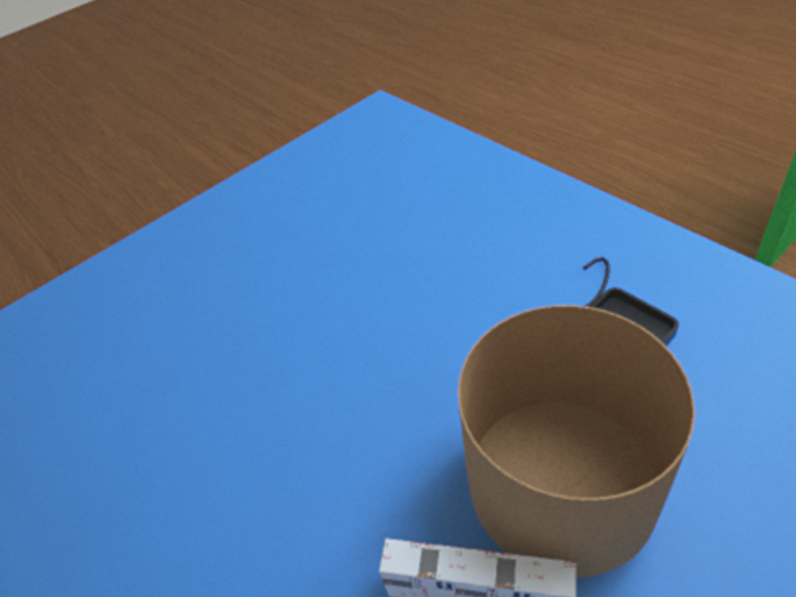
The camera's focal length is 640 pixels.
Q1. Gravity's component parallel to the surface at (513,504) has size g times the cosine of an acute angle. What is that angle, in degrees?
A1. approx. 0°

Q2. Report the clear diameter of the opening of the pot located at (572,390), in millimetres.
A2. approx. 210mm

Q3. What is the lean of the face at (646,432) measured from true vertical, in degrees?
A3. approx. 1°

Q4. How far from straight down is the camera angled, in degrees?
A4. approx. 43°

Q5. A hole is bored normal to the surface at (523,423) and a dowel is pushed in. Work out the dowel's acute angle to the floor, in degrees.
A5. approx. 90°

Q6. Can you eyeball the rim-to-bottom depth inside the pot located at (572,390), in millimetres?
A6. approx. 178mm

